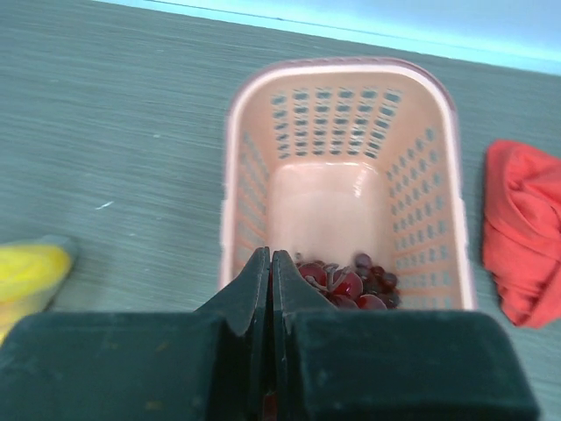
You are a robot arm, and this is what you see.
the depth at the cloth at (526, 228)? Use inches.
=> Roughly 15.1 inches from the viewpoint.
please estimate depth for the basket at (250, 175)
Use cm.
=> Maybe 34.6 centimetres.
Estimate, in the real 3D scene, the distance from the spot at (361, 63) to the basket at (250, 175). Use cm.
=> Around 14.5 centimetres.
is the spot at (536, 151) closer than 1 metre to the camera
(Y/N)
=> Y.
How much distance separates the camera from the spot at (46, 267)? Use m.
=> 0.402 metres, roughly.
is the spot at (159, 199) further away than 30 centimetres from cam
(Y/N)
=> Y.
